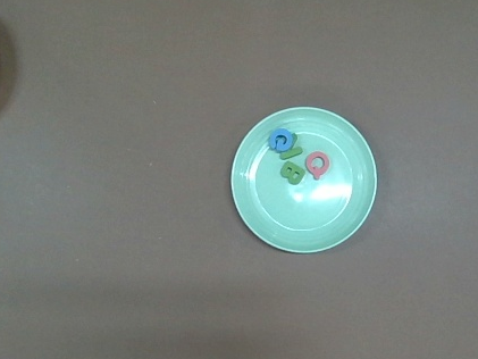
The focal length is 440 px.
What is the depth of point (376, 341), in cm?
62.7
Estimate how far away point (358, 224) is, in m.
0.605
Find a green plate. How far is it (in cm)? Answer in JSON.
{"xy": [310, 216], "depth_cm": 61.8}
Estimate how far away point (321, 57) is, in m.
0.618
